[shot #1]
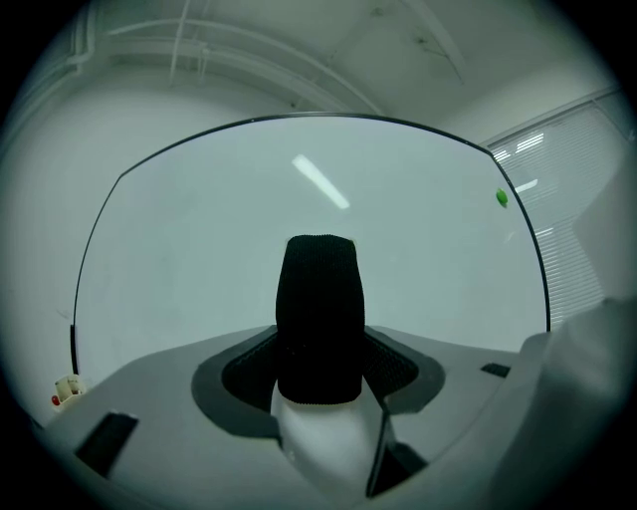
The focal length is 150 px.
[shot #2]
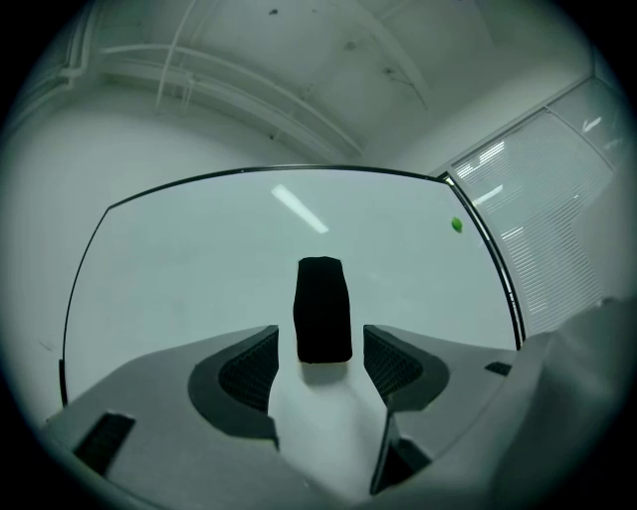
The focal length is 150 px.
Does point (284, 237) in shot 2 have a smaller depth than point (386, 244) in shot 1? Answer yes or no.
no
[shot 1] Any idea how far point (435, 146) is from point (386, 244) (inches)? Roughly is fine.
9
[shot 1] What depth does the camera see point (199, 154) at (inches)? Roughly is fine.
8
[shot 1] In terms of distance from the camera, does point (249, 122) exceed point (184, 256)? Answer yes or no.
yes
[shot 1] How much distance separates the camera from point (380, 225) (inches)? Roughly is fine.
5
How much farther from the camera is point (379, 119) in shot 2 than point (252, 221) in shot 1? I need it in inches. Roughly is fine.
54
